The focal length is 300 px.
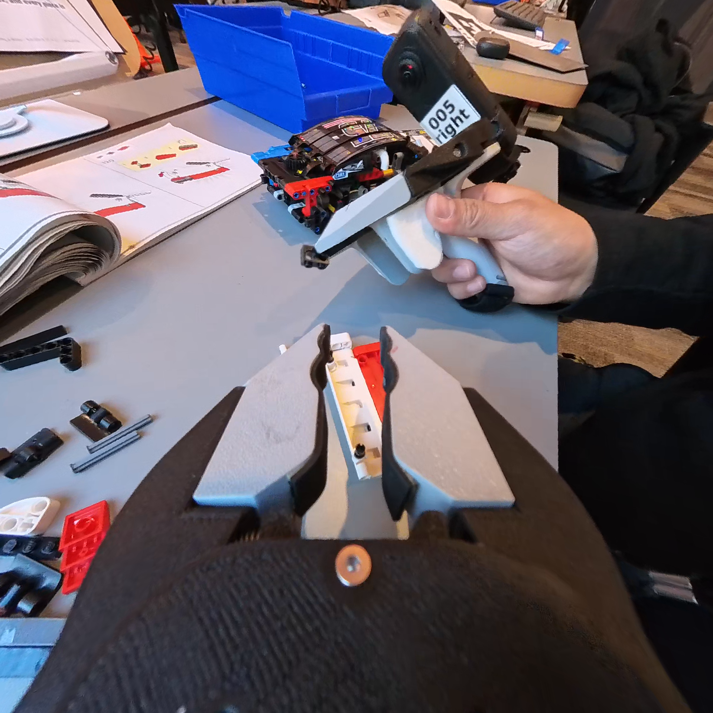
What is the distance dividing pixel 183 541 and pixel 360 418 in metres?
0.131

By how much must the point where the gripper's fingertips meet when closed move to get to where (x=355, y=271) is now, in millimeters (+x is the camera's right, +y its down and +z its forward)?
(-1, -64, 125)

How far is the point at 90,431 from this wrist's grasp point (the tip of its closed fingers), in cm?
15.9

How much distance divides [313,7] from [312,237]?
2.623 feet

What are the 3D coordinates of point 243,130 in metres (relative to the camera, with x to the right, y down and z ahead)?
(-0.173, -0.343, 0.455)

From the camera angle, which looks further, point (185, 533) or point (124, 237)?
point (124, 237)

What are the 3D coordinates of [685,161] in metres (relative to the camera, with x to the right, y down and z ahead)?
(0.952, -0.565, 0.866)

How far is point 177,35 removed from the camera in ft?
9.793

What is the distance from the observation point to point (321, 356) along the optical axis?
10.9cm

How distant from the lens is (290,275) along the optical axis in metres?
0.266

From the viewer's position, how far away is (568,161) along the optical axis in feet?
2.860

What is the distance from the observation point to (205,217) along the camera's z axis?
309mm

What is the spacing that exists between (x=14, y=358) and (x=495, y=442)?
0.273 m

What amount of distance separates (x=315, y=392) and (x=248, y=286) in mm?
192

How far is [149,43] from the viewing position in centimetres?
220.6

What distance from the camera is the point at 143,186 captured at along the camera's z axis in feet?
1.068

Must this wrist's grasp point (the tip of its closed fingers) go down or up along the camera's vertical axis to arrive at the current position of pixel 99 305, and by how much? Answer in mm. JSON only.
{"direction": "up", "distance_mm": 23}

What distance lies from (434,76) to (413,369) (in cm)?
22.8

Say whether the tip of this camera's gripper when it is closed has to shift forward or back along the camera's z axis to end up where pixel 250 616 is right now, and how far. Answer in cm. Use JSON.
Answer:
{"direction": "back", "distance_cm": 10.8}

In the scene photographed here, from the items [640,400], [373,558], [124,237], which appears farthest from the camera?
[124,237]

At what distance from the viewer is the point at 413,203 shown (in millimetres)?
187

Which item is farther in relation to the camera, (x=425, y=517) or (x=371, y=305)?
(x=371, y=305)

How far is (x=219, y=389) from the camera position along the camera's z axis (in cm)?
19.3

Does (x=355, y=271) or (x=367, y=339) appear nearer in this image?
(x=367, y=339)

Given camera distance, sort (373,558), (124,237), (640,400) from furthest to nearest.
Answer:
1. (124,237)
2. (640,400)
3. (373,558)

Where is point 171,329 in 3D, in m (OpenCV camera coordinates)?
(-0.135, -0.019, 0.218)
